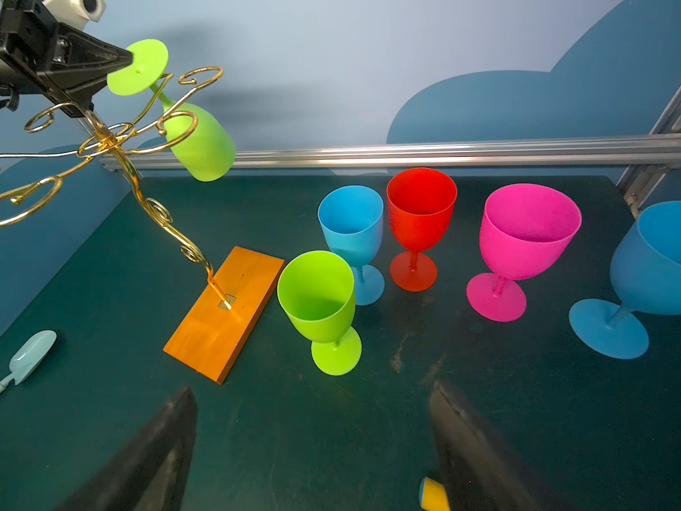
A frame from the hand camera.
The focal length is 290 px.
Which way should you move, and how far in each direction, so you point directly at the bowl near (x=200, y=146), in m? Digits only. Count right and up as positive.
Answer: -0.140, 0.012
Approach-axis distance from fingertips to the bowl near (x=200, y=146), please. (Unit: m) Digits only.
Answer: 0.338
